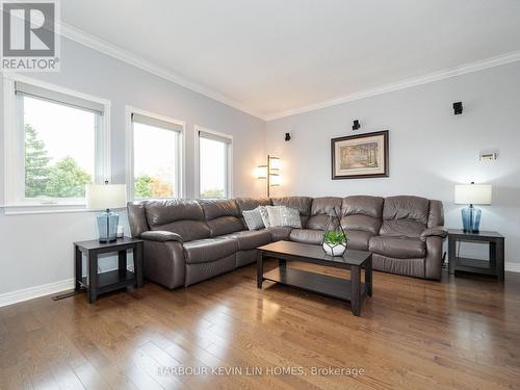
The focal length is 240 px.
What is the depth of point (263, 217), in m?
4.115
